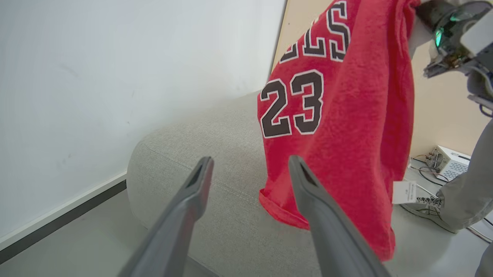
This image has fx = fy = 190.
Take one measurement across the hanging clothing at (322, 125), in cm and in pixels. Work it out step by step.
Real size ≈ 16.6 cm
Edges: (259, 122), (412, 131)
Apparent size = √((412 − 259)² + (131 − 122)²) = 153 px
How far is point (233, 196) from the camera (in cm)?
33.5
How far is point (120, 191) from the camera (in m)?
0.659
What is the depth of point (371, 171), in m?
0.163
